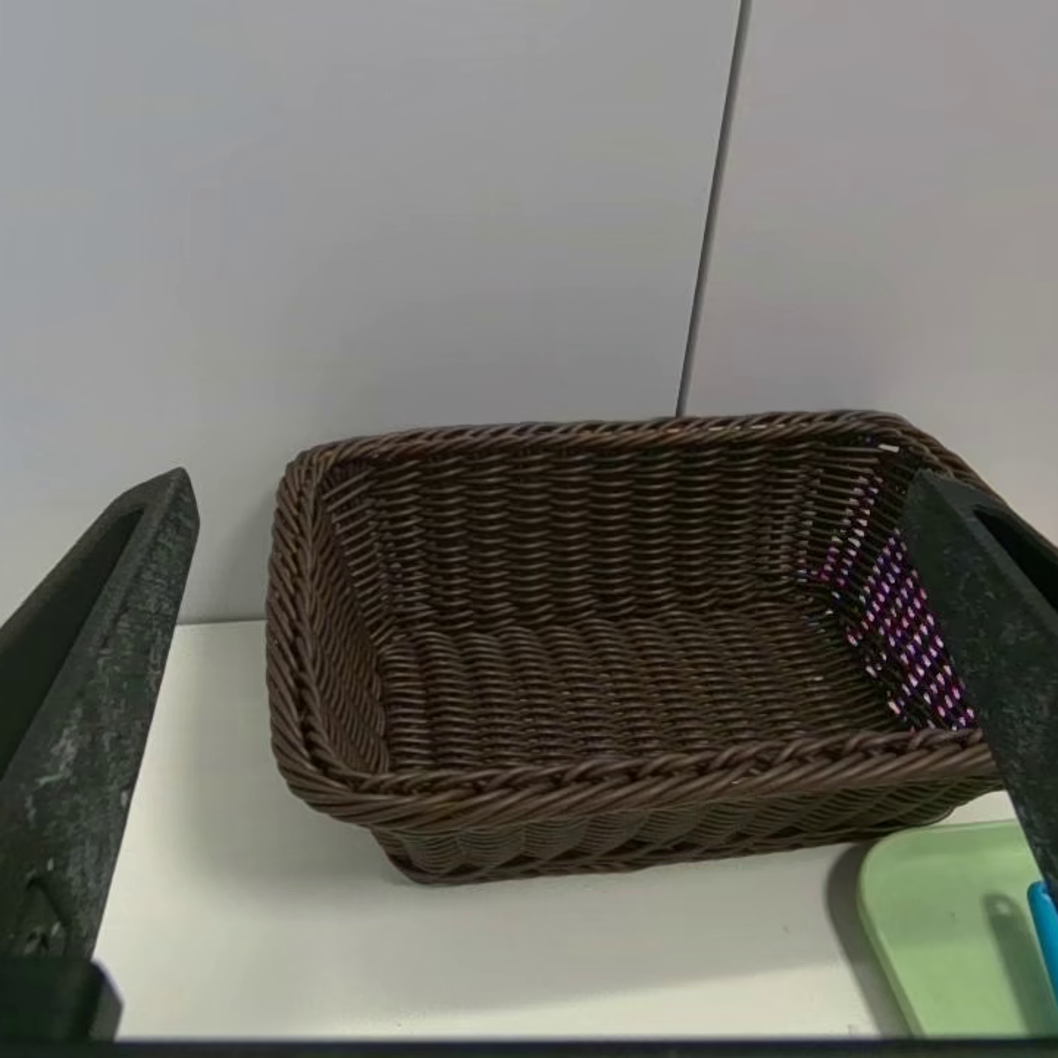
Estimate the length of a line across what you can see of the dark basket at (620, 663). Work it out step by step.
Real size ≈ 18.9 cm
Opposite edges: (616, 424), (640, 867)
Apparent size = √((640 - 616)² + (867 - 424)²) = 444 px
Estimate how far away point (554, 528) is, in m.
0.45
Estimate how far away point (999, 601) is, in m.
0.10
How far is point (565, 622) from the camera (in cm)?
47.2
